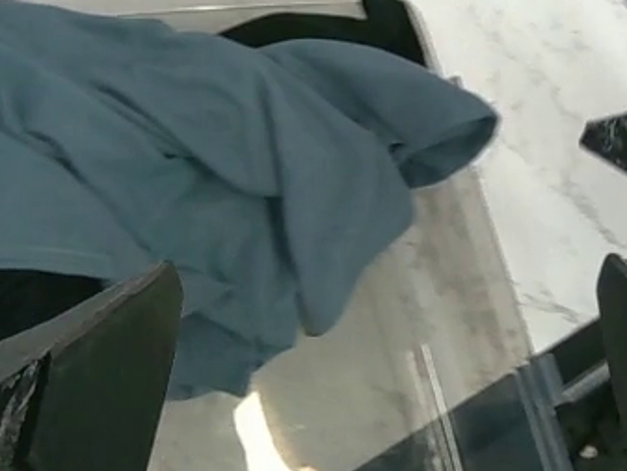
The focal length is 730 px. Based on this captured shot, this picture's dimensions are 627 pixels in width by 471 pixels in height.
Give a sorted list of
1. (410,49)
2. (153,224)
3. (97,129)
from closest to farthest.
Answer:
(97,129) < (153,224) < (410,49)

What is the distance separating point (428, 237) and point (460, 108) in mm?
157

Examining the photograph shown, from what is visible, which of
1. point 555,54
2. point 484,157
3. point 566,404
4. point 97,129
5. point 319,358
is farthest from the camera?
point 555,54

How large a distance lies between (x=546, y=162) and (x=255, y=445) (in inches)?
14.03

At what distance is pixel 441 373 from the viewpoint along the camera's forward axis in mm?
567

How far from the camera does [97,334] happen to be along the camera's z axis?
115 mm

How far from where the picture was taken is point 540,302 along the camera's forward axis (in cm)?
61.1

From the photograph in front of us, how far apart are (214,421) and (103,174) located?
0.190 metres

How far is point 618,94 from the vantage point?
0.705m

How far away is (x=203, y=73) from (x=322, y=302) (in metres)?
0.167

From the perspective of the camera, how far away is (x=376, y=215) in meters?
0.504

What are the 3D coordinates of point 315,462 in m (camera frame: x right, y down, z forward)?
(0.003, 0.158, 0.521)

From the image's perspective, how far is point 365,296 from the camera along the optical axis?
0.565 m

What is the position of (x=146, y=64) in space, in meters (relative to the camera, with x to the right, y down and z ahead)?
(-0.103, -0.107, 0.462)

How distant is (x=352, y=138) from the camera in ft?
1.569

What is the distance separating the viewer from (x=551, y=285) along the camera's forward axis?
0.618m

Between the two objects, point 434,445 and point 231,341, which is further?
point 434,445

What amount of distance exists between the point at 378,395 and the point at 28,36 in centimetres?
33.5

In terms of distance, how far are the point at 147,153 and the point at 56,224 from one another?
0.253 ft

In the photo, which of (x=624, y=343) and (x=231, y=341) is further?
(x=231, y=341)

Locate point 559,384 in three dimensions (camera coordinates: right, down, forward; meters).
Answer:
(0.205, 0.125, 0.597)

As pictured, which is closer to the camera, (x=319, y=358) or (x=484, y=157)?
(x=319, y=358)

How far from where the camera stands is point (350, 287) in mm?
511
